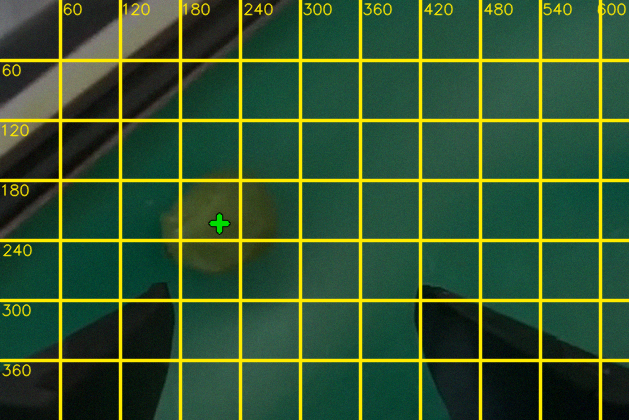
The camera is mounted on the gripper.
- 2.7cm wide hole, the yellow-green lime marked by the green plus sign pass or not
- no
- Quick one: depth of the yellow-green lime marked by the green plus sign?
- The yellow-green lime marked by the green plus sign sits about 17.8cm away.
